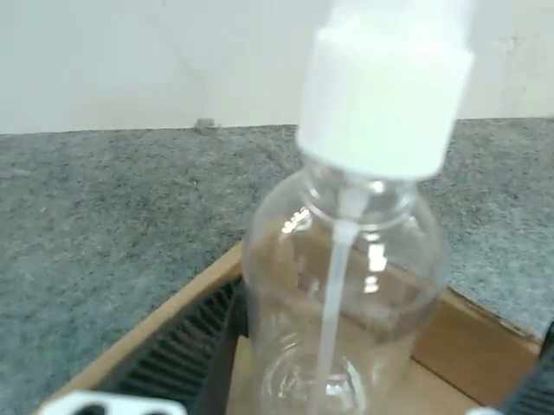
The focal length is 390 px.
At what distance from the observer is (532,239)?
0.647ft

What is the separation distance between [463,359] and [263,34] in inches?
7.66

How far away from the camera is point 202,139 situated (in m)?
0.256

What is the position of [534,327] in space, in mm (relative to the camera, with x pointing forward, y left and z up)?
(162, -102, -50)

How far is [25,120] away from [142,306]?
16.8 cm

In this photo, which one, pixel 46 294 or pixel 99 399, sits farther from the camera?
pixel 46 294

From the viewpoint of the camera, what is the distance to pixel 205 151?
0.810ft

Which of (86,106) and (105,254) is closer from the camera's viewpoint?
(105,254)

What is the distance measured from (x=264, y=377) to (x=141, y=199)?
13.3cm

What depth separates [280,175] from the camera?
0.759 feet

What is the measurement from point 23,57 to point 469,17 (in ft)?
0.857

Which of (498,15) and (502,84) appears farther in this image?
(502,84)

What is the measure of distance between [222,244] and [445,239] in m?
0.112

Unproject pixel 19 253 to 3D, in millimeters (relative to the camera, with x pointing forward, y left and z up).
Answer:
(189, 130, -22)

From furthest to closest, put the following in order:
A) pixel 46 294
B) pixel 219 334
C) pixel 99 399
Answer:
pixel 46 294 > pixel 219 334 > pixel 99 399

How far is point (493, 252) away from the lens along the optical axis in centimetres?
19.1

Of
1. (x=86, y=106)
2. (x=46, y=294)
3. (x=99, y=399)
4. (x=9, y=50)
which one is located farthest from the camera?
(x=86, y=106)

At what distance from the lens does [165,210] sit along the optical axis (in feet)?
0.690

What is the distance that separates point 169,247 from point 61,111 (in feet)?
0.436

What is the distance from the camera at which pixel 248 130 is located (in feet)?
0.870

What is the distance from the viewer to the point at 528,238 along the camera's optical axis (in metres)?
0.198

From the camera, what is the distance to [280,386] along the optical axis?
12.0cm

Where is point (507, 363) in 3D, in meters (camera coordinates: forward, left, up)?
(0.123, -0.069, -0.049)
